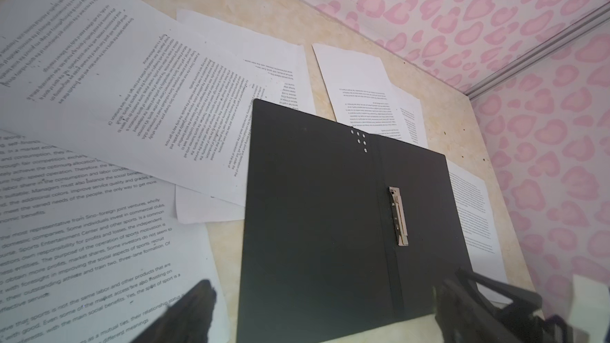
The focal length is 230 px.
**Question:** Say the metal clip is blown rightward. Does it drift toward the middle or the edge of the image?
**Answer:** the edge

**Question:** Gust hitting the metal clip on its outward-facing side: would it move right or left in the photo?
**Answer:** left

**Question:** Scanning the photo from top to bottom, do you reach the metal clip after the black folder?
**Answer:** no

